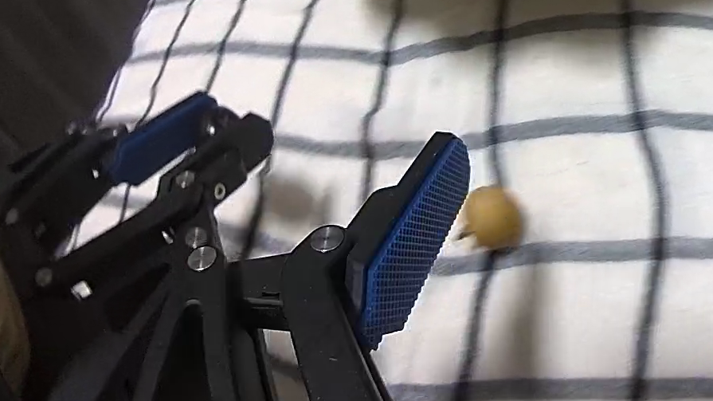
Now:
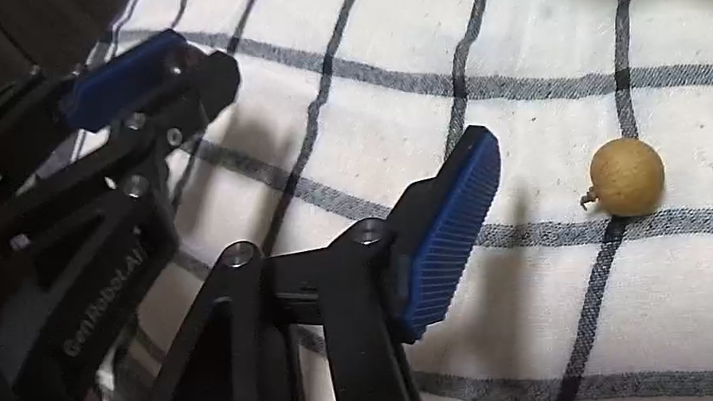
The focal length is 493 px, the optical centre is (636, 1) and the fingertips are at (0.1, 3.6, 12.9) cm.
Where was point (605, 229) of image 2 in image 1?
[484, 261]
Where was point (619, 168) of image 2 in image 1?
[480, 210]
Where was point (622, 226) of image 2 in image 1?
[497, 257]
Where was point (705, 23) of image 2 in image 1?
[566, 80]
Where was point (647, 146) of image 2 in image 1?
[508, 191]
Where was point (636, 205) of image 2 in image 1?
[500, 240]
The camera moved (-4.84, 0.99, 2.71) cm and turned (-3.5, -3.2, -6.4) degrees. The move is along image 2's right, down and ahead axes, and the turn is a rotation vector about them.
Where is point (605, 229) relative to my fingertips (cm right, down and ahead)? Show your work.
Match in image 1: (484, 261)
Lens distortion: too large to triangulate
Depth ≈ 14.1 cm
Right of the camera ≈ -1.0 cm
Down from the camera ≈ 7.1 cm
From the fingertips = (right, down, depth) - fingertips = (-1.0, 7.1, 14.1) - (0.1, 3.6, 12.9) = (-1.1, 3.5, 1.2) cm
Is that point where the fingertips would close? no
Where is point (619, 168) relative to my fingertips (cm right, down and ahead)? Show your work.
Match in image 1: (480, 210)
Lens distortion: too large to triangulate
Depth ≈ 13.4 cm
Right of the camera ≈ -0.5 cm
Down from the camera ≈ 4.7 cm
From the fingertips = (right, down, depth) - fingertips = (-0.5, 4.7, 13.4) - (0.1, 3.6, 12.9) = (-0.6, 1.1, 0.5) cm
Is that point where the fingertips would close? maybe
